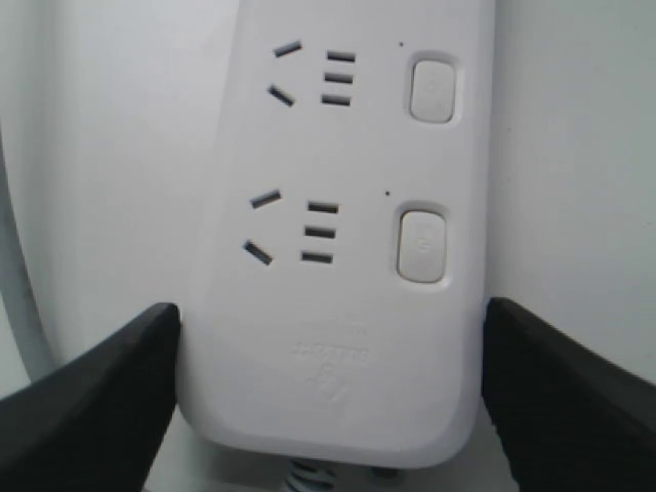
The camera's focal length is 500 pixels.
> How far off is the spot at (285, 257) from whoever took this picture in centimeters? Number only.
11.9
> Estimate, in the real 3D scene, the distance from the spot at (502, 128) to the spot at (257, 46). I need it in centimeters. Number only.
8.0
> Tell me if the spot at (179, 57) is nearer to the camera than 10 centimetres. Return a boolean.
false
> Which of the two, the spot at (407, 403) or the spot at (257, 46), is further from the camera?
spot at (257, 46)
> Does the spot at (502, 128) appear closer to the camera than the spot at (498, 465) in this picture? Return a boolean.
false
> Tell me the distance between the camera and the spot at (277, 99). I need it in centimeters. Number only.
12.9
